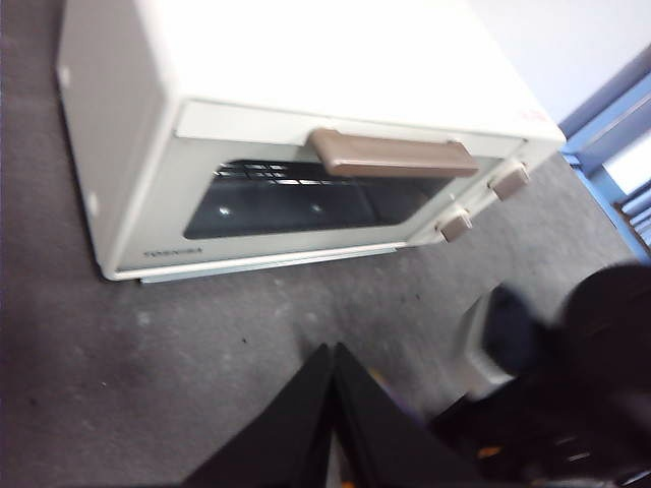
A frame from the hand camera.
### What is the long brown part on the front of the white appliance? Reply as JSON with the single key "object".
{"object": "handle"}

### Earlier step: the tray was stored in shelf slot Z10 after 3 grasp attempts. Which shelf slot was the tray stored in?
The tray was stored in shelf slot Z10.

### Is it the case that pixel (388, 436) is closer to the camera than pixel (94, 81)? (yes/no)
Yes.

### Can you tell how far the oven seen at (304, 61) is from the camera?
26.2 cm.

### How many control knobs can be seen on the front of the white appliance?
Two knobs can be seen.

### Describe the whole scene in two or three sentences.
A white Toshiba toaster oven with a dark glass front sits on a dark grey surface. Blurry black parts, probably of the gripper, fill the lower right of the view. Part of a blue frame shows at the right edge.

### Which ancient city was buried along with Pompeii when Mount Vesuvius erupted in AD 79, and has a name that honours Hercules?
Herculaneum

